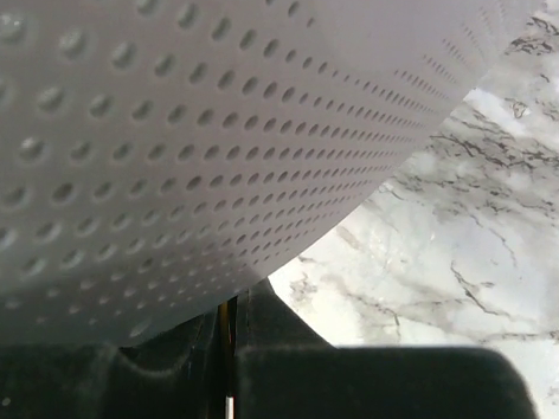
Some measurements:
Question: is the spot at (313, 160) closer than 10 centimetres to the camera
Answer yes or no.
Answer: Yes

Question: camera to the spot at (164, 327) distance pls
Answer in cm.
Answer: I'd say 8.1 centimetres.

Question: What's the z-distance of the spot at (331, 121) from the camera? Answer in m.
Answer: About 0.078 metres.

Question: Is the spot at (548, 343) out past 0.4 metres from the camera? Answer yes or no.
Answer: No

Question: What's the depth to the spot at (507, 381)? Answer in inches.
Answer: 1.3 inches, roughly.

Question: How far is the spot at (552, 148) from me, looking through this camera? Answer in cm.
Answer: The camera is 20.6 centimetres from the spot at (552, 148).

